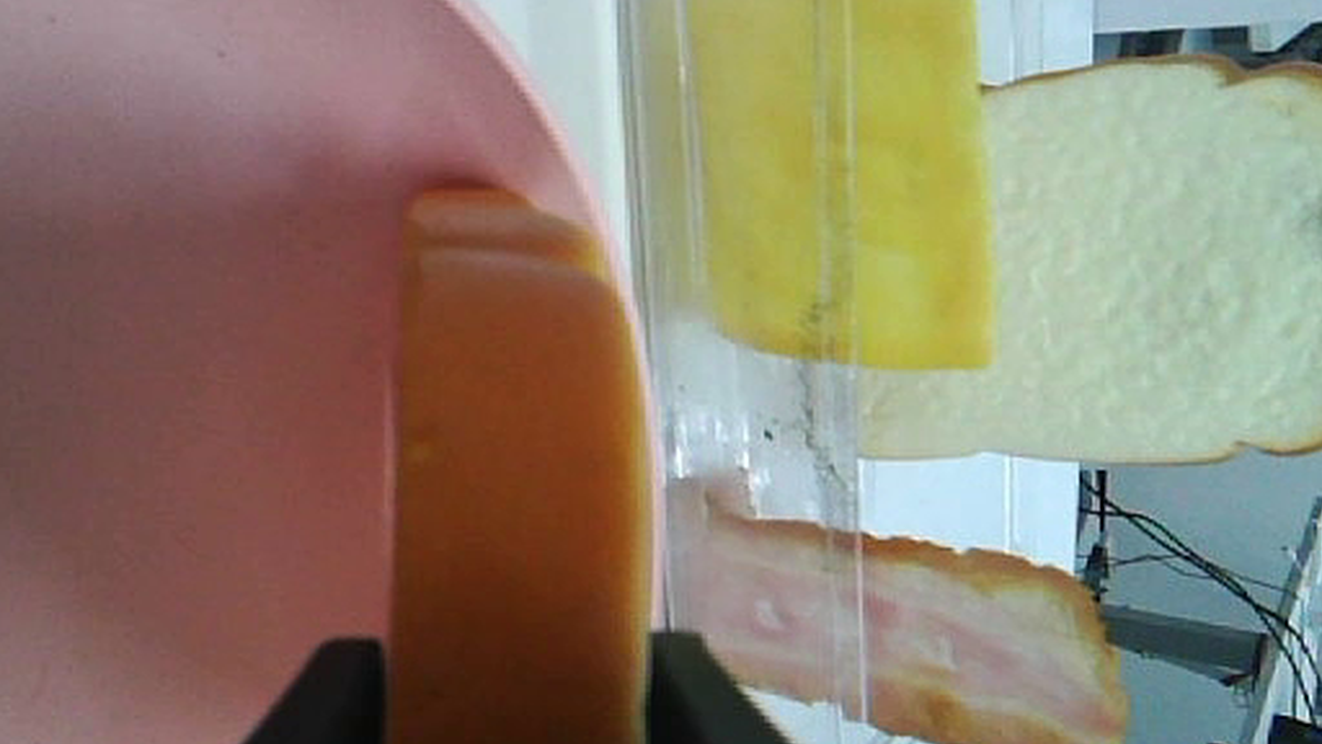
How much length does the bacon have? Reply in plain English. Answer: I'd guess 100 mm.
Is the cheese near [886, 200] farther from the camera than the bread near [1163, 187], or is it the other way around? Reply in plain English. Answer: My answer is the bread.
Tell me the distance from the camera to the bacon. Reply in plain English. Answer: I'd say 249 mm.
